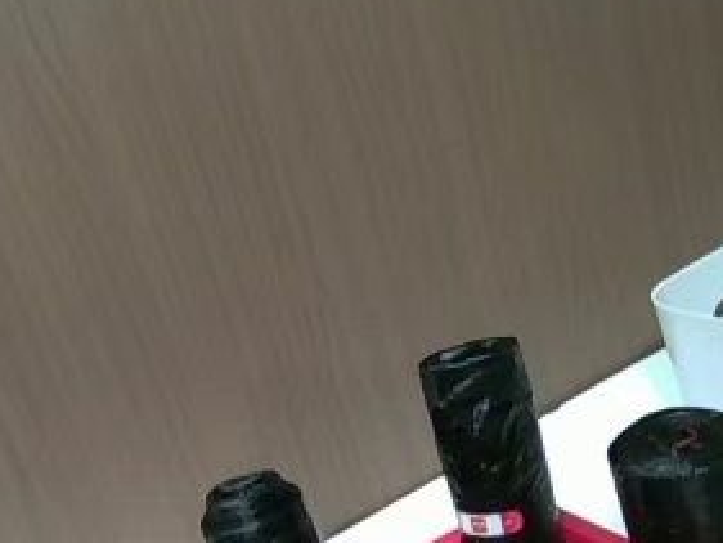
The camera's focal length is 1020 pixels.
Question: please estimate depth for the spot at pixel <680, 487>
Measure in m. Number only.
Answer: 0.329

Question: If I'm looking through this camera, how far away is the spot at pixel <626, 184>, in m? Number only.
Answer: 0.736

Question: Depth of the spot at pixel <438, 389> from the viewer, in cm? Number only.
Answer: 44.3

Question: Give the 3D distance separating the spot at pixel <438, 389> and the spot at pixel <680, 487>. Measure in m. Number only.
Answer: 0.135

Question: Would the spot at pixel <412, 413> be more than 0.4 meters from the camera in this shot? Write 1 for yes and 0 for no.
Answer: 1

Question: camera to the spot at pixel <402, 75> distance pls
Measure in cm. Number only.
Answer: 63.0

